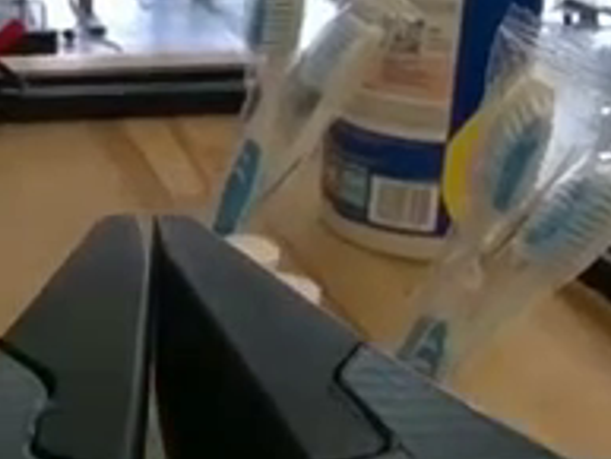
deeper object, point <387, 99> vs point <577, 163>: point <387, 99>
point <504, 349> distance from viewpoint (inches): 20
measured depth of point <584, 194> (inches): 10
point <523, 330> z-depth (inches): 21
point <7, 99> z-depth (inches): 29
Euclidean point <387, 99>–point <584, 194> (inches): 12
spatial distance point <7, 99> to point <118, 416> (inches): 28
